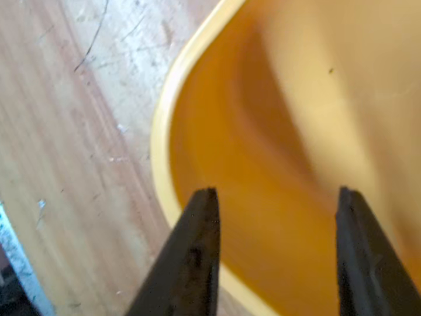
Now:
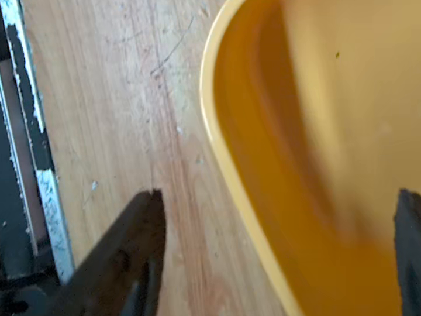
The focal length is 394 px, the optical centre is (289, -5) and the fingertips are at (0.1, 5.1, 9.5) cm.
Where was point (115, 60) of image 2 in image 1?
[31, 64]
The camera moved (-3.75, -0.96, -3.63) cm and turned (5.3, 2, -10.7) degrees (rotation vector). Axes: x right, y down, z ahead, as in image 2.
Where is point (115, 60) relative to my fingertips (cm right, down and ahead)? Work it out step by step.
Match in image 1: (31, 64)
Lens distortion: small
With the camera's turn undone = (31, 64) rotated by (-5.3, -2, 10.7) degrees = (-5, 51)
Disparity in x = -5 - 115 = -120 px
Pixels from centre = -5 - 289 = -294 px
Depth = (focal length * move right - pixels from centre * move ahead) / disparity = (394 * (-3.75) - (-294) * (-3.63)) / (-120) = (-1477.5 - 1067.22) / (-120) = -2544.72 / (-120) = 21.2 cm
Right of the camera ~ -9.3 cm
Down from the camera ~ 3.3 cm
Offset = (right, down, depth) - fingertips = (-9.3, 3.3, 21.2) - (0.1, 5.1, 9.5) = (-9.4, -1.8, 11.7) cm
Between the fingers? no
